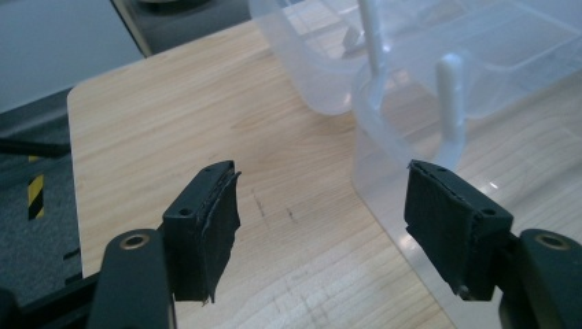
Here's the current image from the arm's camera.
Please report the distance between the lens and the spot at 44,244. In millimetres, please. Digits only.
923
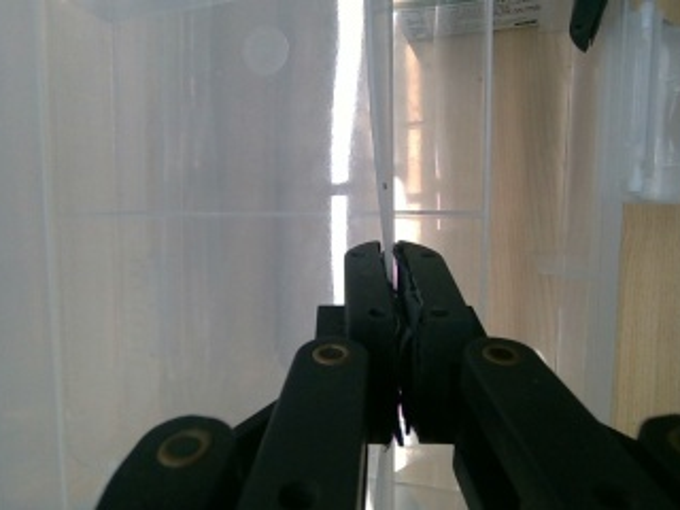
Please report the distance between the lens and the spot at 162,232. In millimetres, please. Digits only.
294
